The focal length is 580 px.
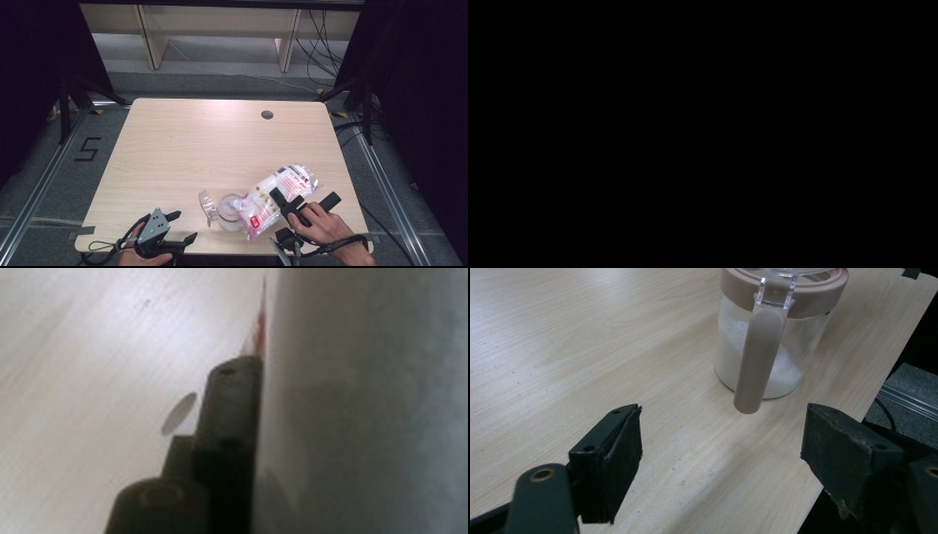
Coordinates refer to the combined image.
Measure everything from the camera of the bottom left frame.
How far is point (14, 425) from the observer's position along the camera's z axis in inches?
12.62

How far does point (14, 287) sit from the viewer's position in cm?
25.0

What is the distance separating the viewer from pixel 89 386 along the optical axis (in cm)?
36.5

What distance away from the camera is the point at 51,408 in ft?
1.125

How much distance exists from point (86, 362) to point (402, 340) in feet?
1.005

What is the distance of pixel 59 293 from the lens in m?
0.279

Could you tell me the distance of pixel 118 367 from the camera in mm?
381

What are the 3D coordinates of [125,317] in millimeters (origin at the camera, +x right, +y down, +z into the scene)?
(-64, -51, 348)

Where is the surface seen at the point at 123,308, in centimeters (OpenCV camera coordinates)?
(-6.4, -5.4, 34.0)

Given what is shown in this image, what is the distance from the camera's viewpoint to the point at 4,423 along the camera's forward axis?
0.311 metres

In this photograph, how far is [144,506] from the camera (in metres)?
0.075

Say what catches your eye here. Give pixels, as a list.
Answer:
- bag (421, 447)
